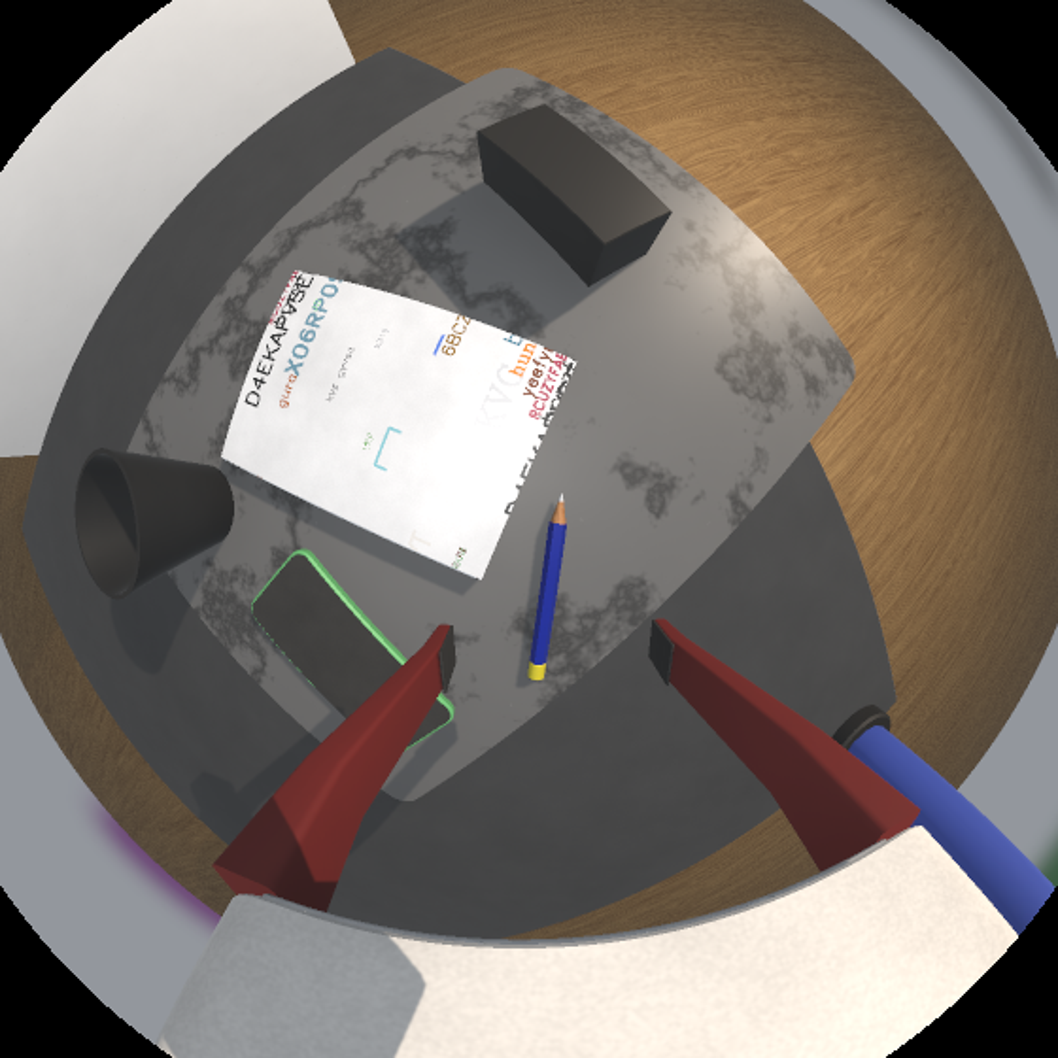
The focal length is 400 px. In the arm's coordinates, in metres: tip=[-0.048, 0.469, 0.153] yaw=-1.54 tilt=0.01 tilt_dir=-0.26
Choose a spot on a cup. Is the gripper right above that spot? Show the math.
Cup: at (163, 514)
Where the gripper would land: (542, 577)
Error right in the picture: about -0.208 m
Error up in the picture: about 0.051 m
Picture right, in the arm's axes = (cos(yaw), sin(yaw)) = (cos(-1.54), sin(-1.54)) = (0.031, -1.000)
Picture up, in the arm's axes = (-sin(yaw), cos(yaw)) = (1.000, 0.031)
Move = error right * picture right + error up * picture up = -0.208 * (0.031, -1.000) + 0.051 * (1.000, 0.031) = (0.045, 0.210) m
Goal = tip + move = (-0.048, 0.469) + (0.045, 0.210) = (-0.003, 0.679) m
Distance to move = sqrt(0.045^2 + 0.210^2) = 0.215 m
Lined up (within 0.02 m)? 0.215 >= 0.02, so no
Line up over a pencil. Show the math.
Pencil: at (548, 592)
Where the gripper would land: (542, 577)
Error right in the picture: about 0.004 m
Error up in the picture: about -0.007 m
Picture right, in the arm's axes = (cos(yaw), sin(yaw)) = (cos(-1.54), sin(-1.54)) = (0.031, -1.000)
Picture up, in the arm's axes = (-sin(yaw), cos(yaw)) = (1.000, 0.031)
Move = error right * picture right + error up * picture up = 0.004 * (0.031, -1.000) + (-0.007) * (1.000, 0.031) = (-0.007, -0.004) m
Goal = tip + move = (-0.048, 0.469) + (-0.007, -0.004) = (-0.055, 0.465) m
Distance to move = sqrt((-0.007)^2 + (-0.004)^2) = 0.008 m
Lined up before the move (within 0.02 m)? 0.008 < 0.02, so yes
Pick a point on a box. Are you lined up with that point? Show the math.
Box: at (571, 191)
Where the gripper would land: (542, 577)
Error right in the picture: about 0.016 m
Error up in the picture: about 0.214 m
Picture right, in the arm's axes = (cos(yaw), sin(yaw)) = (cos(-1.54), sin(-1.54)) = (0.031, -1.000)
Picture up, in the arm's axes = (-sin(yaw), cos(yaw)) = (1.000, 0.031)
Move = error right * picture right + error up * picture up = 0.016 * (0.031, -1.000) + 0.214 * (1.000, 0.031) = (0.214, -0.009) m
Goal = tip + move = (-0.048, 0.469) + (0.214, -0.009) = (0.166, 0.460) m
Distance to move = sqrt(0.214^2 + (-0.009)^2) = 0.214 m
Lined up (within 0.02 m)? 0.214 >= 0.02, so no
